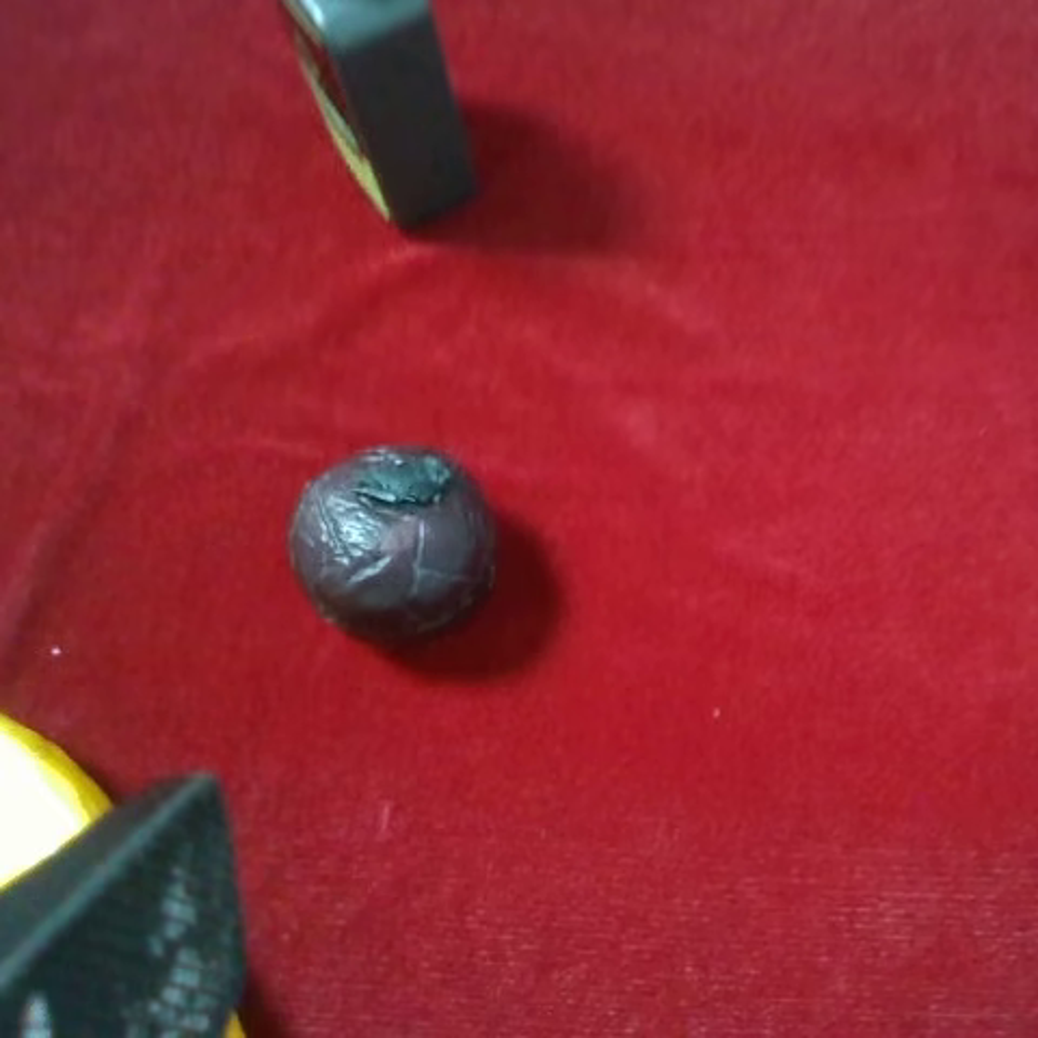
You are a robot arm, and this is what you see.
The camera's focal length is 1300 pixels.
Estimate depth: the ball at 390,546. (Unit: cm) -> Around 36.2 cm.
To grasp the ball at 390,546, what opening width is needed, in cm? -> Maybe 5.7 cm.
